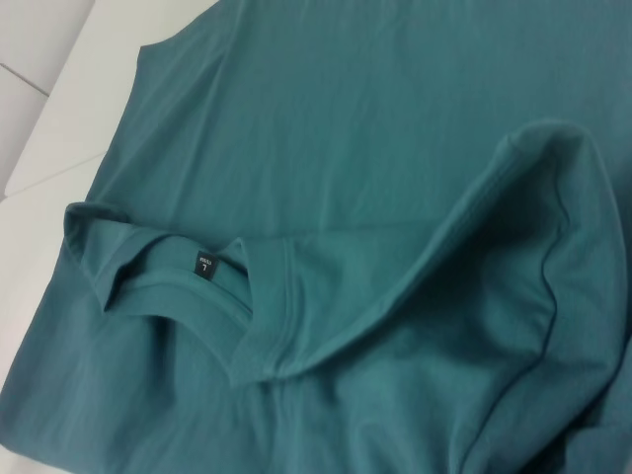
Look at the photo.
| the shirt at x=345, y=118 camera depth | 0.37 meters. |
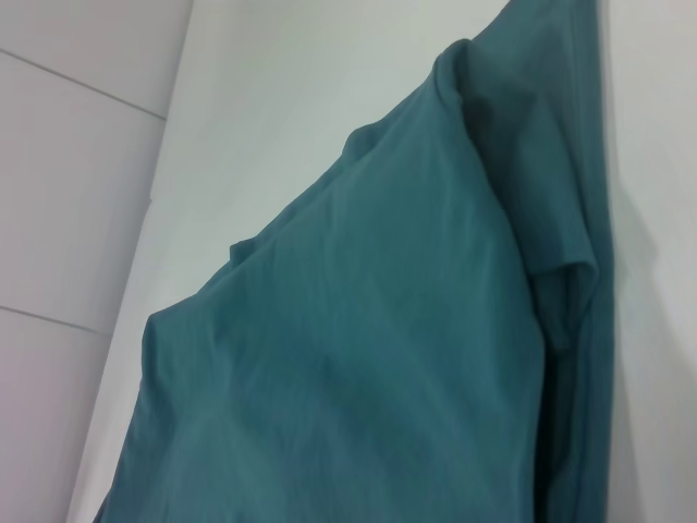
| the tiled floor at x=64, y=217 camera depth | 1.05 meters. |
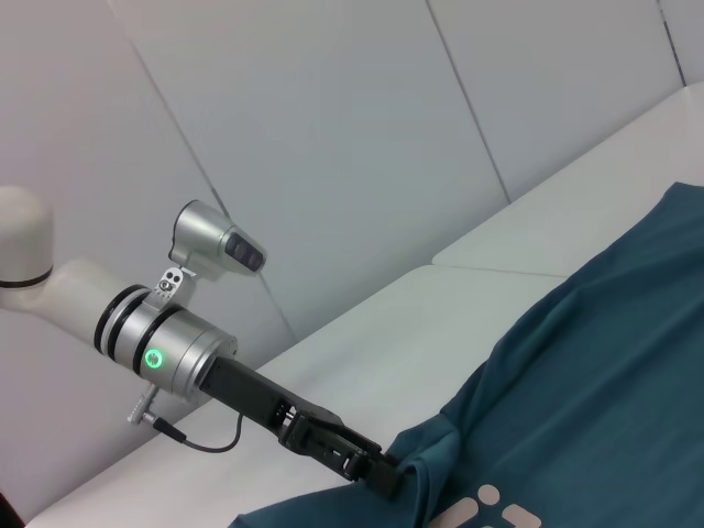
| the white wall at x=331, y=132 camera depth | 0.93 meters. |
